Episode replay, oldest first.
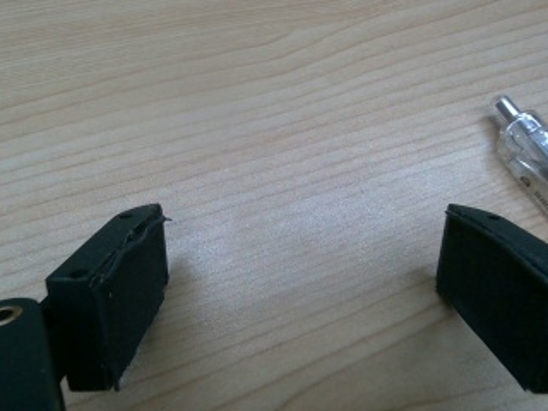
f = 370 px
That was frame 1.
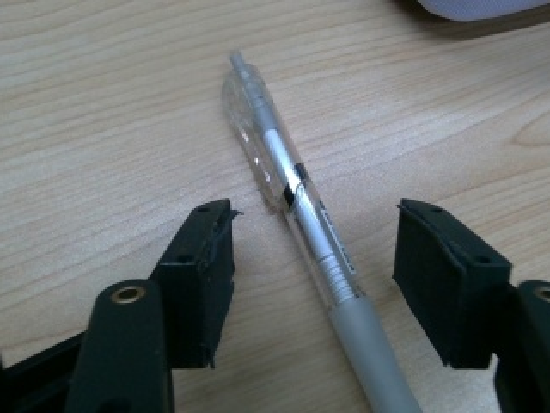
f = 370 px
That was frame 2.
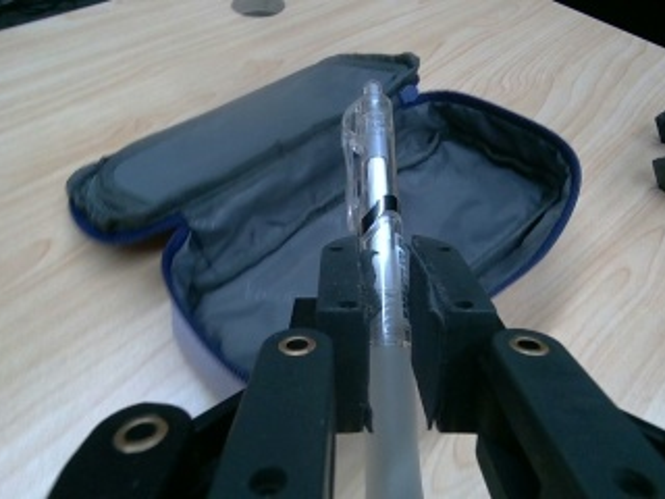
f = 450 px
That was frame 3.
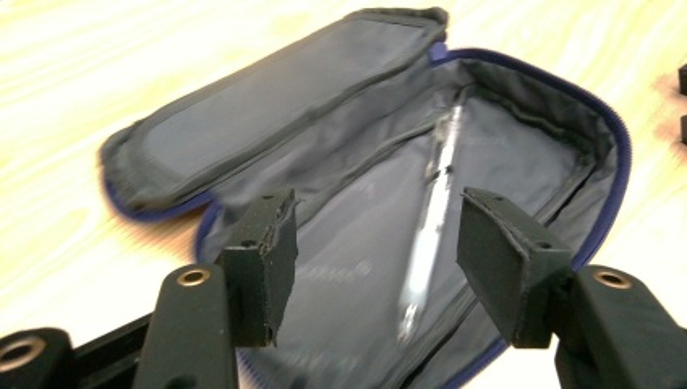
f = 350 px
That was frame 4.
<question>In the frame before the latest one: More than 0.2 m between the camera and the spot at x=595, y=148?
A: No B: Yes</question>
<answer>B</answer>
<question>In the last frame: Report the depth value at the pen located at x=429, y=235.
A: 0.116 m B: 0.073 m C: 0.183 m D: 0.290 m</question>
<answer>C</answer>
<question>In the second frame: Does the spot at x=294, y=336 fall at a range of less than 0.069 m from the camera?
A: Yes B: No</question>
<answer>B</answer>
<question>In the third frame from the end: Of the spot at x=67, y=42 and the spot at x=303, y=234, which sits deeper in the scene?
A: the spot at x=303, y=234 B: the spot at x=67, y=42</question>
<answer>B</answer>
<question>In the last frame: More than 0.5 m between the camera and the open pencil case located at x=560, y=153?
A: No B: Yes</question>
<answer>A</answer>
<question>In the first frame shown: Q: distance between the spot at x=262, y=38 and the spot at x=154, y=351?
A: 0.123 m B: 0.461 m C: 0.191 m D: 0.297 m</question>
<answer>A</answer>
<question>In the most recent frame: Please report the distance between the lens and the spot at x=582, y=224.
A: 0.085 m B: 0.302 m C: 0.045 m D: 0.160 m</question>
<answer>D</answer>
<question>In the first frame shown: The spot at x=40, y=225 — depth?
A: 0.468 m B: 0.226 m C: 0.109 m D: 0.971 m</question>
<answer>C</answer>
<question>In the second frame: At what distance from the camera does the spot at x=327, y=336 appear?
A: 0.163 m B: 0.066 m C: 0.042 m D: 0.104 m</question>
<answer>D</answer>
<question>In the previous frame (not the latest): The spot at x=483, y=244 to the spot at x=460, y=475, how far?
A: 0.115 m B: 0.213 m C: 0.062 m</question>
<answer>A</answer>
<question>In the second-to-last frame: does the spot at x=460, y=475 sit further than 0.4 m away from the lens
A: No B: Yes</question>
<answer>A</answer>
